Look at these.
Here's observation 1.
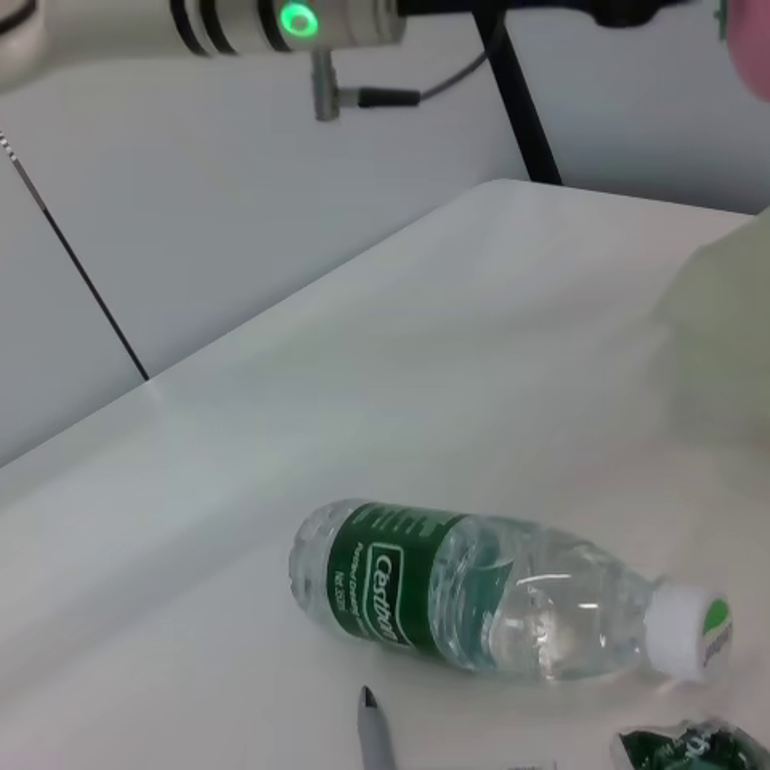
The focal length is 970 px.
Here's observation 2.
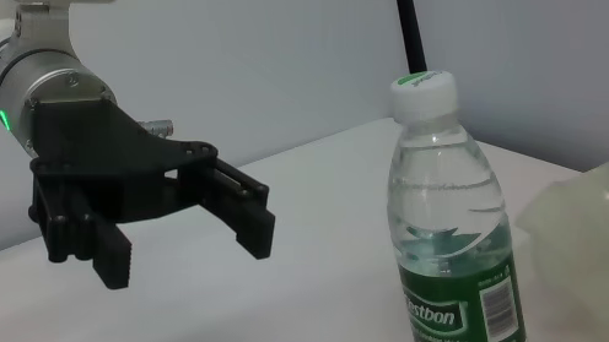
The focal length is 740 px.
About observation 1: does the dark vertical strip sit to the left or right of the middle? Left
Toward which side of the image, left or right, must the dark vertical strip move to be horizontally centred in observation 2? Left
